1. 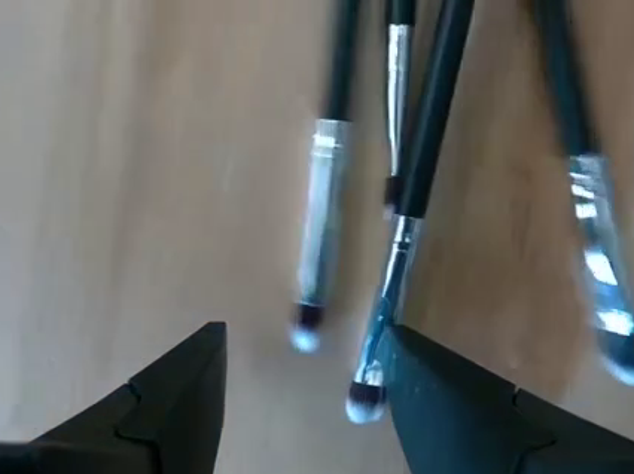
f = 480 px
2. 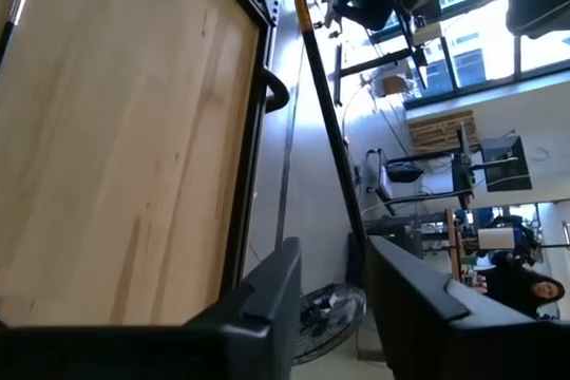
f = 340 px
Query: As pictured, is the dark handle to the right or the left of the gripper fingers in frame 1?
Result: right
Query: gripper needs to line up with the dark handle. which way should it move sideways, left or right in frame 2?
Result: left
